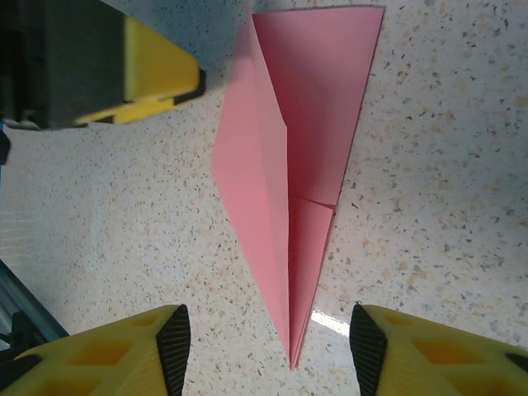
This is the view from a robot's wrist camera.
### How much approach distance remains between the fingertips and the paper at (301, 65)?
12.9 centimeters

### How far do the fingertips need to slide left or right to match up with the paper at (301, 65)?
1.9 centimeters right

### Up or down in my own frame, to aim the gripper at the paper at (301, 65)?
up

